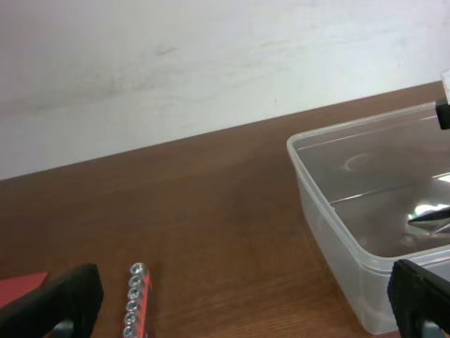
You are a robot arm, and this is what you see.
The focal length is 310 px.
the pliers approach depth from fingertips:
19.2 centimetres
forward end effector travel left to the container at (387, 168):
25.3 centimetres
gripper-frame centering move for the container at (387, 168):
right: 16.6 centimetres; down: 8.5 centimetres
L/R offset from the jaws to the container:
right: 16.6 centimetres
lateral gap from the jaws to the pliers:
right: 19.8 centimetres
